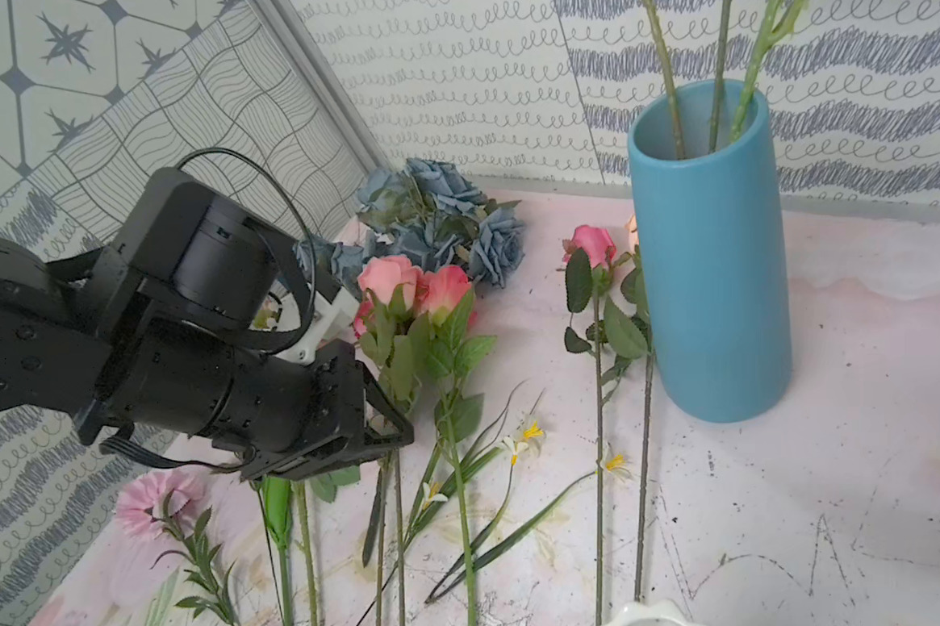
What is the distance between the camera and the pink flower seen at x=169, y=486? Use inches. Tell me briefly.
Depth: 21.1 inches.

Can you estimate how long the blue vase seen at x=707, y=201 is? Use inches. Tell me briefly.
Around 8.4 inches long.

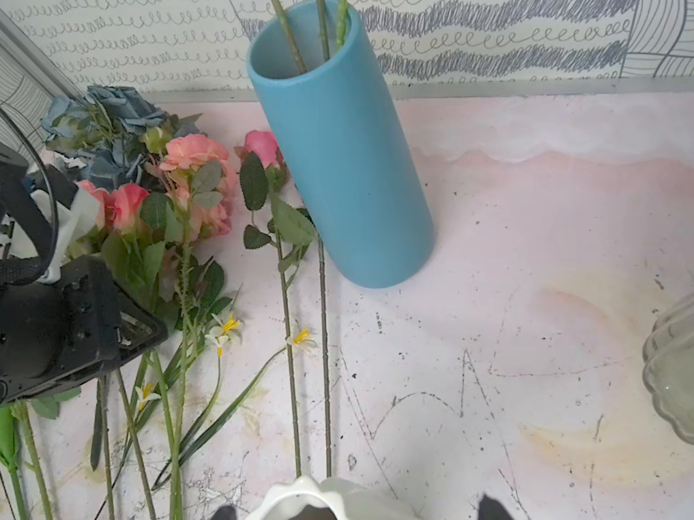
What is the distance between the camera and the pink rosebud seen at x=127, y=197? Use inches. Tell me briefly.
Depth: 18.3 inches.

